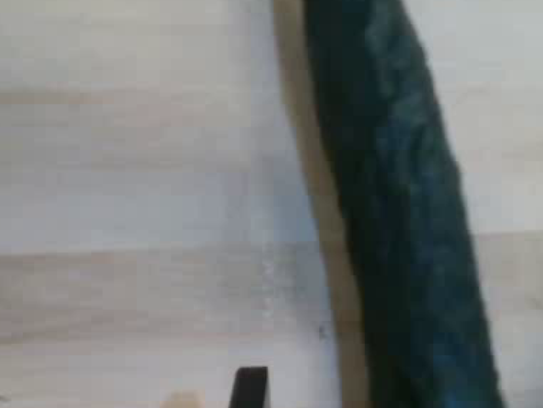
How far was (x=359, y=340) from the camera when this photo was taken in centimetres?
25.3

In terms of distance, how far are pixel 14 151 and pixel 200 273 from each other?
6.3 cm

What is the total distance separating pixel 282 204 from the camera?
0.261 meters

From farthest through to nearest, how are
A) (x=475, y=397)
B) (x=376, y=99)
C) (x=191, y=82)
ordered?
(x=191, y=82)
(x=376, y=99)
(x=475, y=397)

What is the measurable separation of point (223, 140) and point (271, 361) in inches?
2.70

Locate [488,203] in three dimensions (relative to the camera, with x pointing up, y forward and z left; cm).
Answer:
(0.0, 27.3, -6.9)

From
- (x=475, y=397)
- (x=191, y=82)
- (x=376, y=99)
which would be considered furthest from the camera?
(x=191, y=82)

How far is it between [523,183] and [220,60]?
0.343 feet

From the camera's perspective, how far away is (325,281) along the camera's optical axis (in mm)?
256

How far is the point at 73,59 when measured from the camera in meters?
0.263

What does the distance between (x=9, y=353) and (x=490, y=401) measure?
5.11 inches

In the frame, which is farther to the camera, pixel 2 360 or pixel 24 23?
pixel 24 23

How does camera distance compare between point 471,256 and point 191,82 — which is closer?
point 471,256

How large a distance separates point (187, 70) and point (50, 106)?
0.138 feet

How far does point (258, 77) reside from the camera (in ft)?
0.890

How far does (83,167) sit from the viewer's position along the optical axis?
254 millimetres

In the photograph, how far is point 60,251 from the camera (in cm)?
24.6

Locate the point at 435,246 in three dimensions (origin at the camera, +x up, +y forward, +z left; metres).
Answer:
(-0.011, 0.232, -0.044)

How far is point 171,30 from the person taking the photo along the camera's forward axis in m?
0.271

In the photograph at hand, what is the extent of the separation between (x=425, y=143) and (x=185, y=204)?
7.2 centimetres

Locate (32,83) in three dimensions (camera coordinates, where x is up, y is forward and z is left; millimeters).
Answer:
(35, 259, 70)

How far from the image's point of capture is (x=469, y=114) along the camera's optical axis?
0.920 feet
